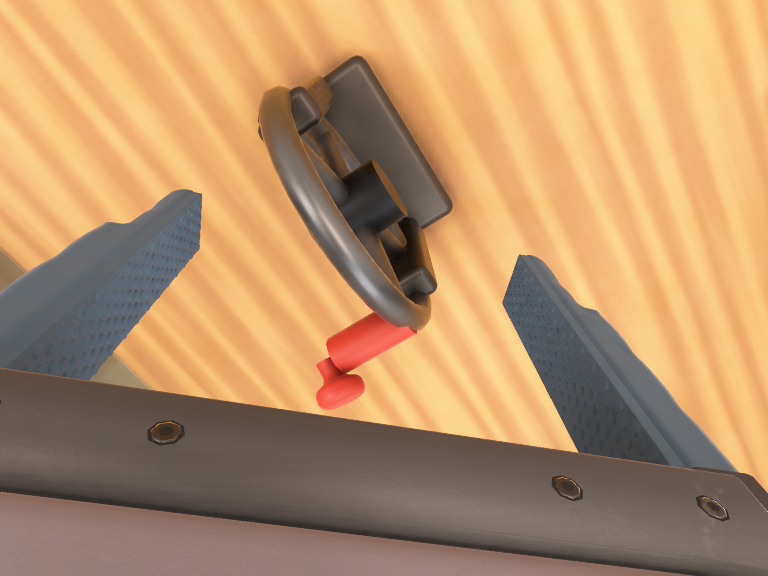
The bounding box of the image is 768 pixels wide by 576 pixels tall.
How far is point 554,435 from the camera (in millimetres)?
383

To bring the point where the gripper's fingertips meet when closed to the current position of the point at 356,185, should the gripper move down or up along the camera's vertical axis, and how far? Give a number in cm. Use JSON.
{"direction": "up", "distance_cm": 2.6}

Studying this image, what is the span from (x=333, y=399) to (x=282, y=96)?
11.3 cm

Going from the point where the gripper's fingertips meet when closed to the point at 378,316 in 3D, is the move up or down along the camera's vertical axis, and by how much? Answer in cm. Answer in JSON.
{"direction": "down", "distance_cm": 2.6}

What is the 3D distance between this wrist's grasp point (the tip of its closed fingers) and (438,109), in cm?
11.6

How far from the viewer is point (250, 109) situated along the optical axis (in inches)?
10.87

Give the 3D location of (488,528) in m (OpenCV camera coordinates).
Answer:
(0.014, 0.031, 0.066)

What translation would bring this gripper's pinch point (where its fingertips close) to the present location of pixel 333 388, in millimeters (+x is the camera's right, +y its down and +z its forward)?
(-10, 53, -16)

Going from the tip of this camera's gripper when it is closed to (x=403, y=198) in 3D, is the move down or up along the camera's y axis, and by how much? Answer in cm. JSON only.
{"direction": "up", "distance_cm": 3.5}

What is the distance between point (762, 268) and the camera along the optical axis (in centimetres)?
32.4

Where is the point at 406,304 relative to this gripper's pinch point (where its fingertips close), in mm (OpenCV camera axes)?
(18, 21, -25)

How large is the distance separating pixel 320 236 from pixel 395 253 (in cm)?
8.6

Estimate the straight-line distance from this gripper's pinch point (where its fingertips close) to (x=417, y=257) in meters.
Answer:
0.04

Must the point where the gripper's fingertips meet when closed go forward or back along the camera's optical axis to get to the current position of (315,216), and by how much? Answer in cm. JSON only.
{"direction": "back", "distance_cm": 4.9}

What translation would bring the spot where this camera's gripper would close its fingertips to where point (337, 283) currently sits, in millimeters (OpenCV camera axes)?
(-20, 12, 116)

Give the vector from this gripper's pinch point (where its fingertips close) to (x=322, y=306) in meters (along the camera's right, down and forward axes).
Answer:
(-0.031, 0.027, 0.123)

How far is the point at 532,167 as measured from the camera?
0.29 metres

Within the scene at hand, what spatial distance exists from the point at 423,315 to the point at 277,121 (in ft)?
0.29

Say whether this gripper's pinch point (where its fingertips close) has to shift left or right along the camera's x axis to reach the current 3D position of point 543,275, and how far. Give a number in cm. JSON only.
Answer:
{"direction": "right", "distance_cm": 7.0}

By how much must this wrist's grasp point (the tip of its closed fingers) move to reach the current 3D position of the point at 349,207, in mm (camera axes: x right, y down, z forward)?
(-4, -17, -7)
